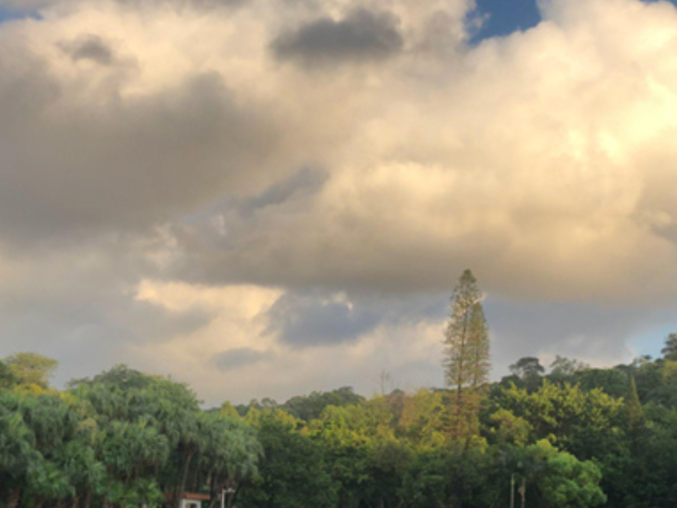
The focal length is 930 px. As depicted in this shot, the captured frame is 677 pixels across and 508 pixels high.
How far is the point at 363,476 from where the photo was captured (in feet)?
186

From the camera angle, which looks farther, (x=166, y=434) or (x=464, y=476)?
(x=464, y=476)

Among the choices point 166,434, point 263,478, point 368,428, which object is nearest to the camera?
point 166,434

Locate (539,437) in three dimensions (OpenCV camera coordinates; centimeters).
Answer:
(1339, 1234, 6221)

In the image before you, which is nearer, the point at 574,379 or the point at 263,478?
the point at 263,478

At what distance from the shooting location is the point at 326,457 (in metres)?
57.1

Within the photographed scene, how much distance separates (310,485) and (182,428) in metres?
12.3

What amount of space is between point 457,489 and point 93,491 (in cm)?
2692

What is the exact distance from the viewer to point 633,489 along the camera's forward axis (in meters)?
54.7

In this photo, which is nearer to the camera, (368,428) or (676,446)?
(676,446)

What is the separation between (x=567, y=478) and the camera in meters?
53.7

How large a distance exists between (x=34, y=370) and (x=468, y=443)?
3202 cm

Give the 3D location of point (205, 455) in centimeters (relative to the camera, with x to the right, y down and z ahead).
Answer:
(-661, 1001, 4553)

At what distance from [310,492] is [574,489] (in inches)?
588

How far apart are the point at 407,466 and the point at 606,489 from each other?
12295 mm

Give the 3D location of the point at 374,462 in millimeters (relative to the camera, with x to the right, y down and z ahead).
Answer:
(2206, 13066, 57684)

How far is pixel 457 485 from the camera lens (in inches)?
2236

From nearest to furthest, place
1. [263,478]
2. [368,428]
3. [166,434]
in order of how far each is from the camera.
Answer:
[166,434] → [263,478] → [368,428]

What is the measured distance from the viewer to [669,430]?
5525cm

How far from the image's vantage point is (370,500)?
60296 mm

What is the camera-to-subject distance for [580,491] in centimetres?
5247

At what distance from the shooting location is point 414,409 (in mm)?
69498

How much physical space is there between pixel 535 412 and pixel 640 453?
815 cm
